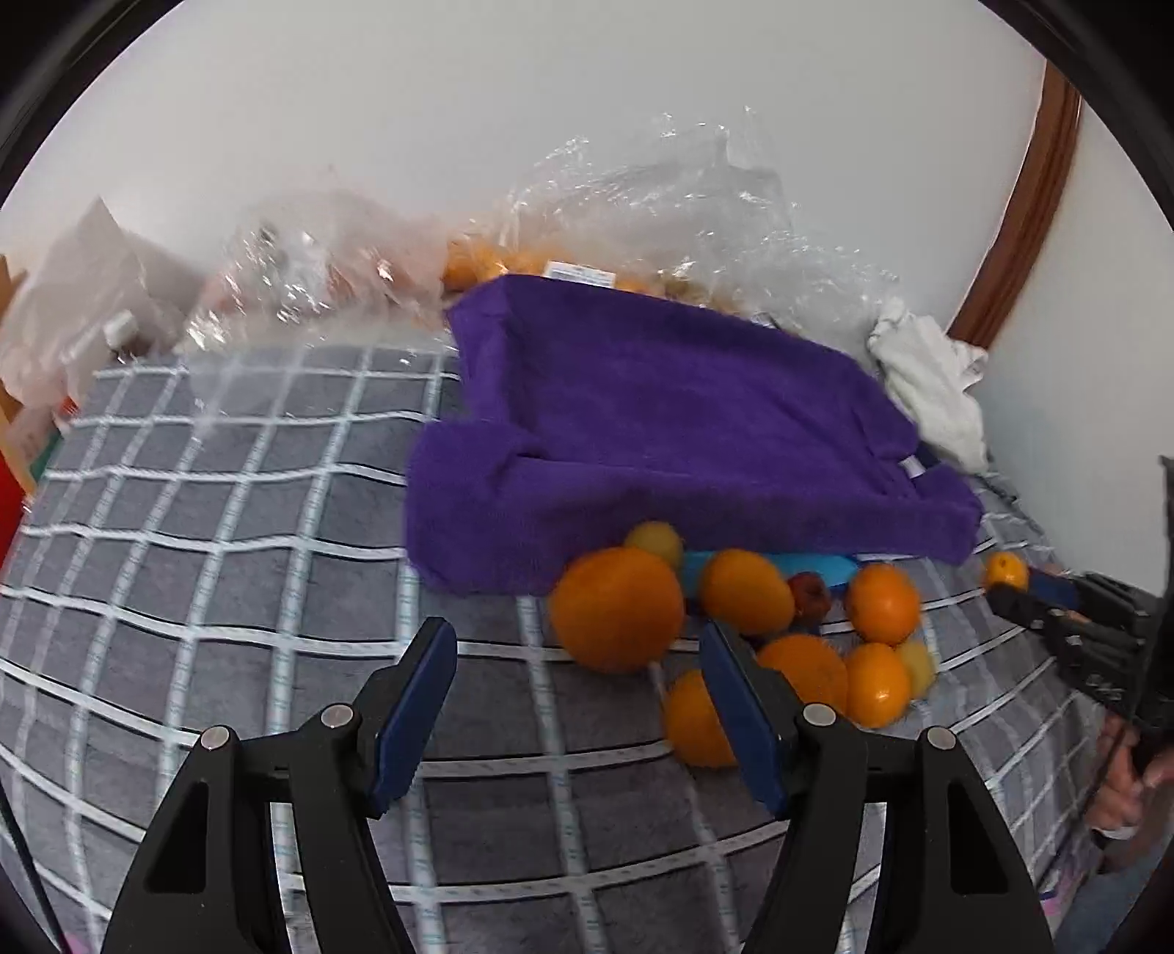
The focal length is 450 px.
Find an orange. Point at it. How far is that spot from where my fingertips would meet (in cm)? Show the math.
Where the fingertips would meet: pixel (580, 627), depth ≈ 13.1 cm
Orange: pixel (617, 604), depth ≈ 12.9 cm
Forward = object depth - fingertip depth = 12.9 - 13.1 = -0.2 cm
Right of the fingertips ≈ 1.1 cm
Down from the fingertips ≈ -0.7 cm
Total distance = sqrt(forward^2 + right^2 + down^2) = sqrt((-0.2)^2 + 1.1^2 + (-0.7)^2) = 1.3 cm
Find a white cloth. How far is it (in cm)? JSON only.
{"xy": [927, 369], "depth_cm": 35.2}
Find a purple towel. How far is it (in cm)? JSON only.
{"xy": [617, 409], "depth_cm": 24.8}
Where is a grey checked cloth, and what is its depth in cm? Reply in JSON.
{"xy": [499, 853], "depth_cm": 9.7}
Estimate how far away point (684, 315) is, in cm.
32.0
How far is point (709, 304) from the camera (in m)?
0.360
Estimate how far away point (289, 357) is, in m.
0.212
